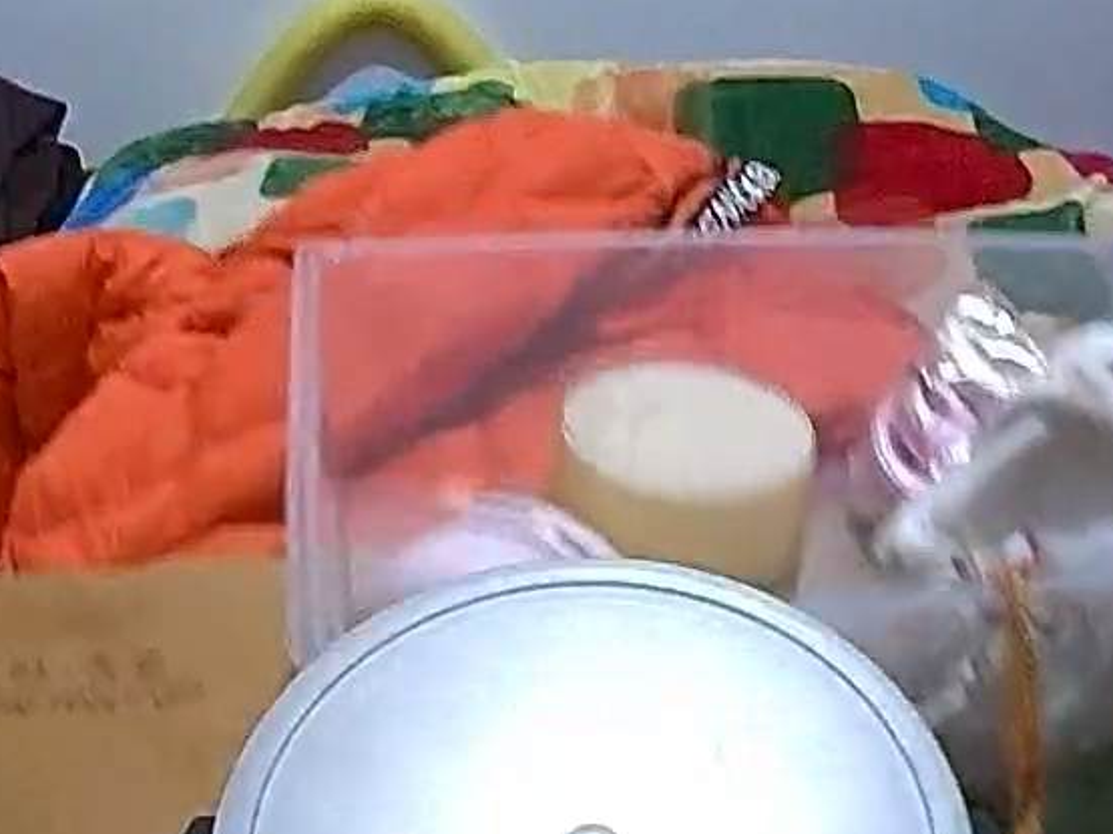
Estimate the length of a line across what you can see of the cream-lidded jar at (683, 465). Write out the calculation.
True size ≈ 5.2 cm
Edge pixels: (560, 434), (813, 498)
Size in pixels = sqrt((813 - 560)^2 + (498 - 434)^2) = 261 px
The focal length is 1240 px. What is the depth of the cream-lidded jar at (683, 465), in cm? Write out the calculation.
Distance = focal length * true size / size in pixels = 1240 * 5.2 / 261 = 24.7 cm
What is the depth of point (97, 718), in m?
0.27
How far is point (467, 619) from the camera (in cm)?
11.1
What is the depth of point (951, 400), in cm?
32.0
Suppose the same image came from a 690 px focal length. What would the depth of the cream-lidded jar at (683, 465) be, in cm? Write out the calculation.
Distance = focal length * true size / size in pixels = 690 * 5.2 / 261 = 13.7 cm
